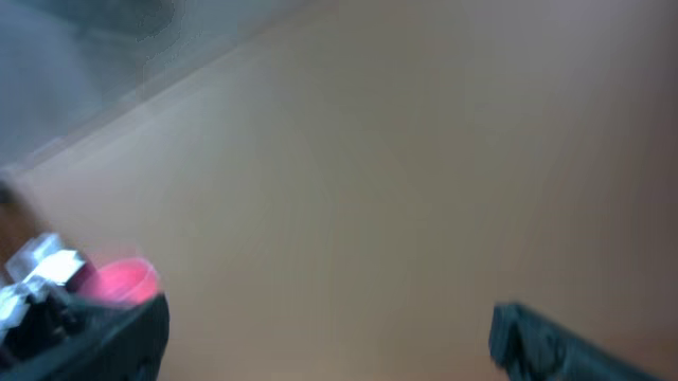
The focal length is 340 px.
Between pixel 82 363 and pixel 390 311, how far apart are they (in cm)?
68.2

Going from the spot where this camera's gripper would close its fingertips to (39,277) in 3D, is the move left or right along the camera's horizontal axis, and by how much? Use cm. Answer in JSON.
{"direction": "left", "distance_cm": 30.9}

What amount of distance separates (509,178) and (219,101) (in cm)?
57.3

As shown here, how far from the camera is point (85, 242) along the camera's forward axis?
35.69 inches

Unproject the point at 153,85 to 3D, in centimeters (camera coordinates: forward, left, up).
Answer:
(77.9, 41.6, 23.9)

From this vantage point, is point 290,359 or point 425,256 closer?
point 425,256

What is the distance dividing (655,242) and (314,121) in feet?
1.962

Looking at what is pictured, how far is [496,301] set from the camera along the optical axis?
62.6 cm

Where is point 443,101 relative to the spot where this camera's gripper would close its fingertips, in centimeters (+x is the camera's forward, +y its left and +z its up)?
(49.1, -18.5, 18.7)

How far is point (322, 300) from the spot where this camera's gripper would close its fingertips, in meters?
0.667

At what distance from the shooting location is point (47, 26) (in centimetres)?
99.0

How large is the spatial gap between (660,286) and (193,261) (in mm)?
899

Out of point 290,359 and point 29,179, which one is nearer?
point 290,359

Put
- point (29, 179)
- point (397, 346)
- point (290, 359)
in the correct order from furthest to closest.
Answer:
1. point (29, 179)
2. point (290, 359)
3. point (397, 346)

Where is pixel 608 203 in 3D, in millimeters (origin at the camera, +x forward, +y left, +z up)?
(543, -436, -22)

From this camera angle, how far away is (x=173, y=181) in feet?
2.575

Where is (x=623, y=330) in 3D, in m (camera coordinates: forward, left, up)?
(0.574, -0.486, -0.238)

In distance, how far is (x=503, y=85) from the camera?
0.554 m

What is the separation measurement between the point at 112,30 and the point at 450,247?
3.333 feet

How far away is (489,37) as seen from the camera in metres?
0.546

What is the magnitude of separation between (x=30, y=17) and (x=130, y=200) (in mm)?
687

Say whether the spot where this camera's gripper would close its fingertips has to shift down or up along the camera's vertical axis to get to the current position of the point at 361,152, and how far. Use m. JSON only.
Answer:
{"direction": "up", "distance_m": 0.104}

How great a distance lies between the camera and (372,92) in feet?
2.023

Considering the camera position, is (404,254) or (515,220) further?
(404,254)

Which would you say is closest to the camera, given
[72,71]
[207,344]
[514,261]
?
[514,261]

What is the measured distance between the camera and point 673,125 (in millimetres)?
499

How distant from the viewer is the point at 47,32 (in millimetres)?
994
